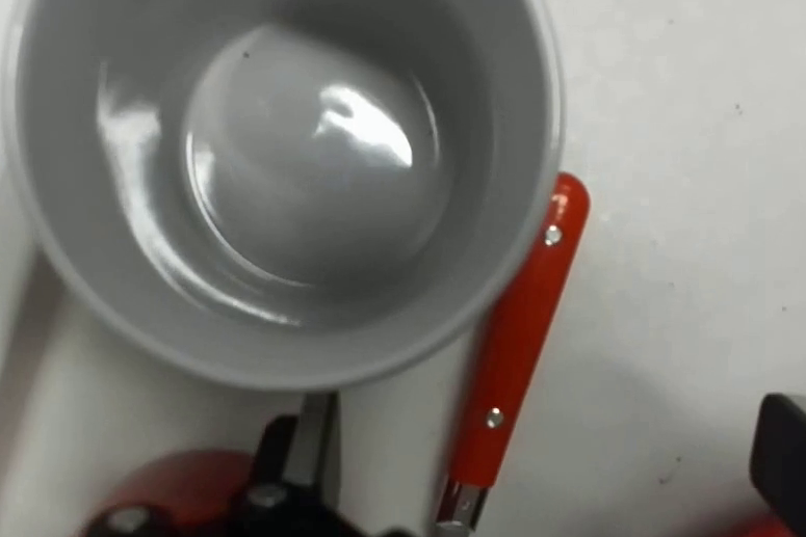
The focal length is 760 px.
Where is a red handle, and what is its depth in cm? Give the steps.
Location: (526, 307)
Edges: (462, 483), (571, 176)
Apparent size = √((571 − 462)² + (483 − 176)²) = 326 px
Real size ≈ 8.8 cm
Depth = focal length × real size / apparent size = 760 × 8.8 / 326 = 20.5 cm
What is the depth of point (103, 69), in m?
0.147
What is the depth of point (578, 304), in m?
0.214
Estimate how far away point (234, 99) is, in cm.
20.3
